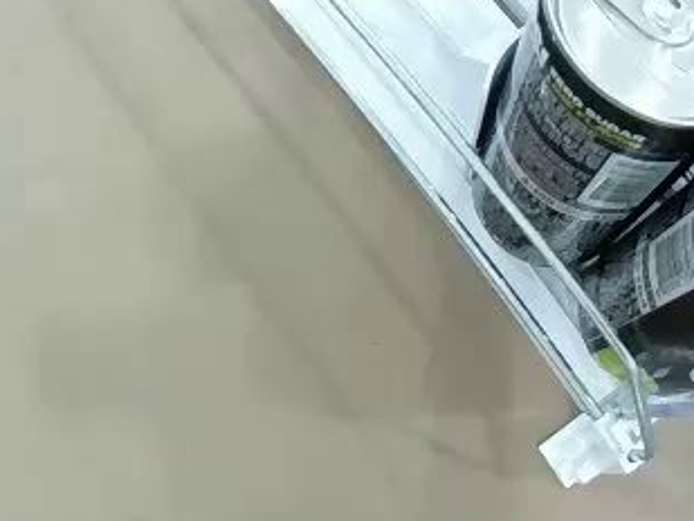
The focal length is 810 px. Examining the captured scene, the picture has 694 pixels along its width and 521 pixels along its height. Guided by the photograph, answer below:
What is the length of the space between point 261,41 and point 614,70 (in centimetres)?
16.6

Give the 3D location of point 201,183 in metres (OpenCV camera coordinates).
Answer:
(-0.050, -0.027, 0.277)

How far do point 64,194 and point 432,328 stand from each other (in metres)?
0.138

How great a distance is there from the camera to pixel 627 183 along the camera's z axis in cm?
17.9

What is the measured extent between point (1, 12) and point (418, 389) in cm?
21.8

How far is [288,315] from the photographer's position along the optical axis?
0.267 meters

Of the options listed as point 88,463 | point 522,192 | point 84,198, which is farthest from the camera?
point 84,198

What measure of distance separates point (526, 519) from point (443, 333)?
0.222ft

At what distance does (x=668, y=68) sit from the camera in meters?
0.152

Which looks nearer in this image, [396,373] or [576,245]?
[576,245]

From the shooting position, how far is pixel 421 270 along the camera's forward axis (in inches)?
10.67

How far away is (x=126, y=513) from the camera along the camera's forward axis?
25.1 centimetres

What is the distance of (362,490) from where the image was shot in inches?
10.01

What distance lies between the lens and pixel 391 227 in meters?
0.274

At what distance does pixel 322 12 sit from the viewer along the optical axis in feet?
0.938

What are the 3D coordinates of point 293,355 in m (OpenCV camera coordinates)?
(-0.017, 0.031, 0.264)

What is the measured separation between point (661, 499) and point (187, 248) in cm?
18.4

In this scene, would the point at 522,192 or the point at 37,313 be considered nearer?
the point at 522,192

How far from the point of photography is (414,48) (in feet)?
0.926

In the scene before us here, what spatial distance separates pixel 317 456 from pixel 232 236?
0.261 ft

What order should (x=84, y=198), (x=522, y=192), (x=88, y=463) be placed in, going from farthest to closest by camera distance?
1. (x=84, y=198)
2. (x=88, y=463)
3. (x=522, y=192)

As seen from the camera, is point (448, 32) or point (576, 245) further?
point (448, 32)

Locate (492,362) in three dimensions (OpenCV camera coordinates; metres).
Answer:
(0.049, 0.033, 0.264)
